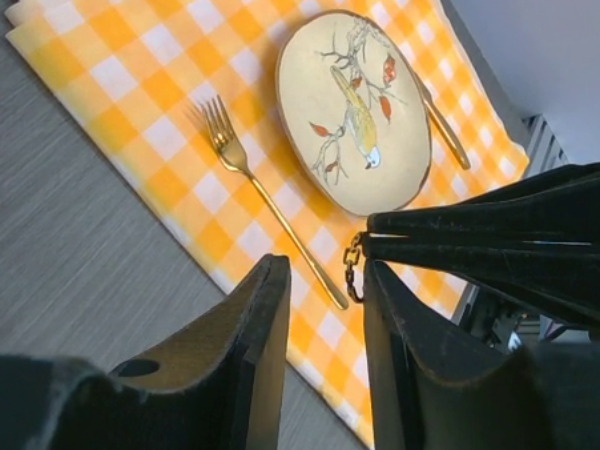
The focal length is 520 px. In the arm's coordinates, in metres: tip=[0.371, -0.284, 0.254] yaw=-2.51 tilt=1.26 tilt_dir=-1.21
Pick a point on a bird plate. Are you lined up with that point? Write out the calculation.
Bird plate: at (350, 101)
Going straight down, the gripper lands at: (78, 309)
Gap right in the image ≈ 0.216 m
Gap up in the image ≈ 0.205 m
Image right, in the arm's axes = (cos(yaw), sin(yaw)) = (cos(-2.51), sin(-2.51)) = (-0.807, -0.590)
Image up, in the arm's axes = (-sin(yaw), cos(yaw)) = (0.590, -0.807)
Move = gap right × image right + gap up × image up = 0.216 × (-0.807, -0.590) + 0.205 × (0.590, -0.807) = (-0.053, -0.293) m
New position = tip + move = (0.371, -0.284) + (-0.053, -0.293) = (0.318, -0.577) m
Length of the move = √((-0.053)² + (-0.293)²) = 0.298 m
Lined up (within 0.02 m)? 0.298 ≥ 0.02, so no
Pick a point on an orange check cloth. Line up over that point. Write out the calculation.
Orange check cloth: at (161, 19)
Going straight down, the gripper lands at: (78, 309)
Gap right in the image ≈ 0.028 m
Gap up in the image ≈ 0.213 m
Image right, in the arm's axes = (cos(yaw), sin(yaw)) = (cos(-2.51), sin(-2.51)) = (-0.807, -0.590)
Image up, in the arm's axes = (-sin(yaw), cos(yaw)) = (0.590, -0.807)
Move = gap right × image right + gap up × image up = 0.028 × (-0.807, -0.590) + 0.213 × (0.590, -0.807) = (0.103, -0.188) m
New position = tip + move = (0.371, -0.284) + (0.103, -0.188) = (0.474, -0.472) m
Length of the move = √(0.103² + (-0.188)²) = 0.214 m
Lined up before the move (within 0.02 m)? 0.214 ≥ 0.02, so no
